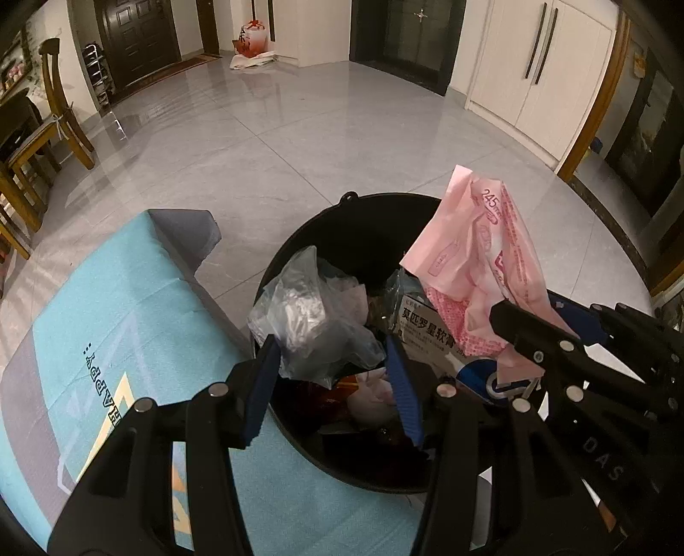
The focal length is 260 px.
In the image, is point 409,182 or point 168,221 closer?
point 168,221

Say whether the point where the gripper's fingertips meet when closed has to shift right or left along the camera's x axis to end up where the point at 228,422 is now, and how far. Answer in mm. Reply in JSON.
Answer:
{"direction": "left", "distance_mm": 29}

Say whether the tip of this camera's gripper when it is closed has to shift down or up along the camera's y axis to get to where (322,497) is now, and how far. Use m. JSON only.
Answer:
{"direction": "down", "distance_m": 0.108}

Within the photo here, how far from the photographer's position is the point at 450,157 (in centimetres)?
84.5

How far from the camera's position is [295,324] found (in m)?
0.107

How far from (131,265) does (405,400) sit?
0.868ft

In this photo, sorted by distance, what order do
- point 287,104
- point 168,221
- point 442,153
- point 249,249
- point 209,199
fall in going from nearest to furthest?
1. point 168,221
2. point 249,249
3. point 209,199
4. point 442,153
5. point 287,104

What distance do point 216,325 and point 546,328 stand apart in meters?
0.214

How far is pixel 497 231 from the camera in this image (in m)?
0.109

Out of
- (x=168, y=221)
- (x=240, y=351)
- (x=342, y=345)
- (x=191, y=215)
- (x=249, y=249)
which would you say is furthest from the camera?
(x=249, y=249)

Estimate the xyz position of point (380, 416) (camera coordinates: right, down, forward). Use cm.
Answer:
(4.0, 11.6, 19.0)

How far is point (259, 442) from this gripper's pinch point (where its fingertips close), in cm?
9.0

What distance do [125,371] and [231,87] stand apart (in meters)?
1.735

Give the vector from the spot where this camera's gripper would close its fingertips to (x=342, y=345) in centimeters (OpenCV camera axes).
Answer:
(0.5, -0.4, -2.1)

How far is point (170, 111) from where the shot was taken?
114.6 cm

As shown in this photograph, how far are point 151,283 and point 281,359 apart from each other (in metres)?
0.171

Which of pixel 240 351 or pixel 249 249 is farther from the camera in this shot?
pixel 249 249

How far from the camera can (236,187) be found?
0.730 meters

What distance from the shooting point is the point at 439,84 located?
46.14 inches

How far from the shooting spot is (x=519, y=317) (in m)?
0.100

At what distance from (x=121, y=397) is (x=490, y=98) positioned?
5.505 feet

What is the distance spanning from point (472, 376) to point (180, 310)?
231mm

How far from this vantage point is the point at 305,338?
10.5 centimetres

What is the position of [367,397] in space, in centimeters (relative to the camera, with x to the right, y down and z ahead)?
(2.7, 9.4, 18.4)

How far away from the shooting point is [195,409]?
6.0 cm

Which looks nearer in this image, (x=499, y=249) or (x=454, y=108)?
(x=499, y=249)

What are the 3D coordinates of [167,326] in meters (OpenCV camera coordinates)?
(-0.132, 0.042, 0.180)
